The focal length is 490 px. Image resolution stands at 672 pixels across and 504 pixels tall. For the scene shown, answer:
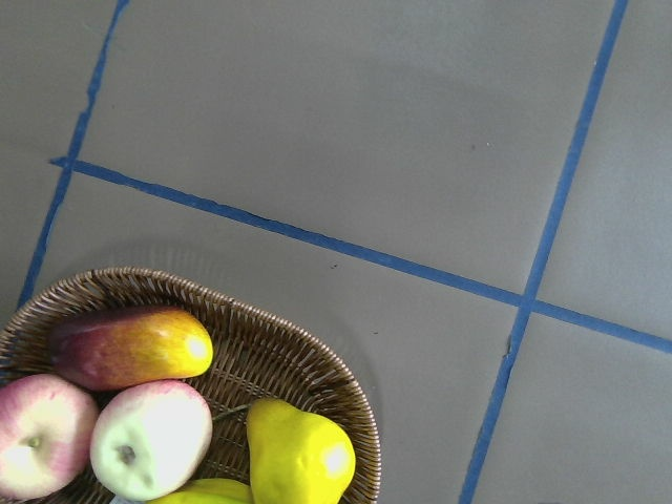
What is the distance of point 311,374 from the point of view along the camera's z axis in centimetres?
38.5

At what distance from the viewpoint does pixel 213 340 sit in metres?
0.40

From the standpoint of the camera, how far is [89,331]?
13.57 inches

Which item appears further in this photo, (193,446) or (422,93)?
(422,93)

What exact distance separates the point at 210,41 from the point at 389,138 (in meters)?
0.17

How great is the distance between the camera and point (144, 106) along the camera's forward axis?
412mm

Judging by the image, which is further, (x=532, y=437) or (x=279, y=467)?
(x=532, y=437)

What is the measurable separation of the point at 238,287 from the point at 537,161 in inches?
10.48

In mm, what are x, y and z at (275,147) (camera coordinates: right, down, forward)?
(-52, -86, 406)

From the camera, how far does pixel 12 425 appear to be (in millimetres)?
320

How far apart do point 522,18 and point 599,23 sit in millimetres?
63

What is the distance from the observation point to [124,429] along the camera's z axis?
1.065 ft

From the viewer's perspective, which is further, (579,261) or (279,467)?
(579,261)

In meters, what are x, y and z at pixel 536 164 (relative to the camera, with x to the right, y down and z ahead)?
(0.162, -0.070, 0.397)

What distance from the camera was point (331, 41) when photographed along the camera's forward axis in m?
0.41

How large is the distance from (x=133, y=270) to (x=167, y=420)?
112 mm

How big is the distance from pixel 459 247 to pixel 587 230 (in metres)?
0.10

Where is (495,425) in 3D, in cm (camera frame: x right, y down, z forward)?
(12.8, 14.3, 39.5)

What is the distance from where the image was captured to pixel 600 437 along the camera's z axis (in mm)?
390

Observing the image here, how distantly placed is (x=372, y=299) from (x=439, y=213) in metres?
0.09

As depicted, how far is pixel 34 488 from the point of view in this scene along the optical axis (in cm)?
32.6
